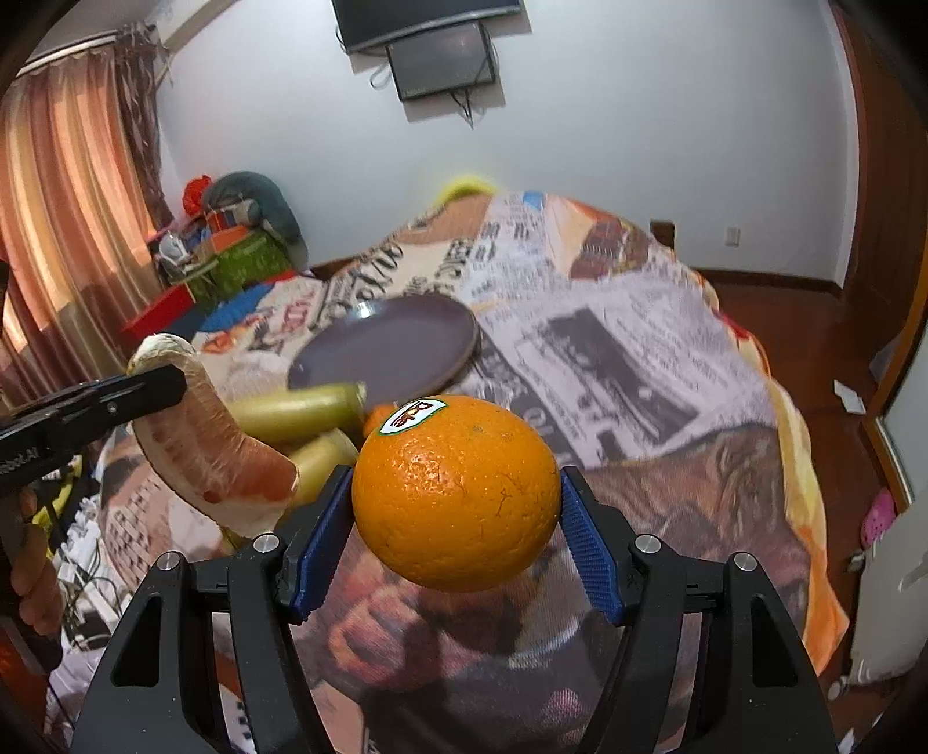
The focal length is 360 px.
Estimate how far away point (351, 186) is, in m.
1.441
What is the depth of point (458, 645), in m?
0.133
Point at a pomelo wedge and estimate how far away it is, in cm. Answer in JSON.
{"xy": [236, 480], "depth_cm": 15.5}
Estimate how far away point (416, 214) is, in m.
1.503
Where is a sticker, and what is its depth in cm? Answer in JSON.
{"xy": [407, 417], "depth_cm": 10.3}
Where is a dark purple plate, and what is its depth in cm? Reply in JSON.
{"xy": [404, 347], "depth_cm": 35.5}
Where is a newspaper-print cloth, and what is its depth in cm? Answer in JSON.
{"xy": [607, 344], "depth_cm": 30.9}
